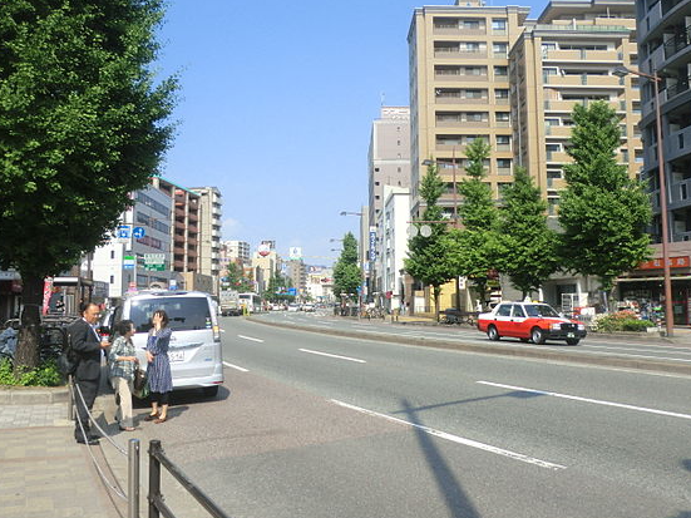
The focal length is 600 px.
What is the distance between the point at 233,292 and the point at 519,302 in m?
49.6

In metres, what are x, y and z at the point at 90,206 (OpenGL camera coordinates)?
(-4.43, 0.92, -10.42)

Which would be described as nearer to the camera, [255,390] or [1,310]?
[255,390]

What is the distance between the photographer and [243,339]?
25524 millimetres

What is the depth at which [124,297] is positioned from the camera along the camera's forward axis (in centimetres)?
1002

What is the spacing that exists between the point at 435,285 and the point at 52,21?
38194mm

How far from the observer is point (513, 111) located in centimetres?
6489

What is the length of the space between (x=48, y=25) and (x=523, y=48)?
58977 millimetres

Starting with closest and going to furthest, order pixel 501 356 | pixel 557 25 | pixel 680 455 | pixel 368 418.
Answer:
pixel 680 455
pixel 368 418
pixel 501 356
pixel 557 25

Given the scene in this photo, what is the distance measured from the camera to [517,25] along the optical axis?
66.4 meters

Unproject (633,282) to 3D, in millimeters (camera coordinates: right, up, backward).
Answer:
(17819, -1465, -37021)

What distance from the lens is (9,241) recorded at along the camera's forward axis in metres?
10.8

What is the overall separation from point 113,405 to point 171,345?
3.99 feet

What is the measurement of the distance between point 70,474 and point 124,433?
2.13 m

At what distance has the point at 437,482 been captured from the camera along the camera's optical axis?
5467mm

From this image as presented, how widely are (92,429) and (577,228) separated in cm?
2748

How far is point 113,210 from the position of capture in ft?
38.1

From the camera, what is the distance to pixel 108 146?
10.0m

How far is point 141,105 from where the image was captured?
1065 centimetres

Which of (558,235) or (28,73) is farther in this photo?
(558,235)

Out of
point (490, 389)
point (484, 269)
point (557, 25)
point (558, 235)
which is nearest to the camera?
point (490, 389)

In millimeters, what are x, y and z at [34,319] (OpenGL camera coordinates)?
(-5710, -1103, -11034)

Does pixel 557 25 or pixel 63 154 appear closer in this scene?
pixel 63 154
